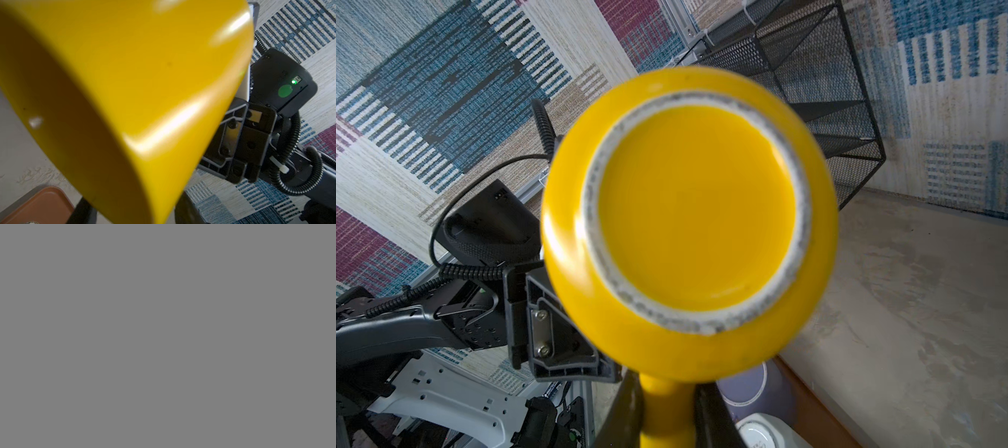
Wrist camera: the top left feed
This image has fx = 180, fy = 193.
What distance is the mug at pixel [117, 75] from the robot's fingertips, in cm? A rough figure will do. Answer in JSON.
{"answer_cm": 8}
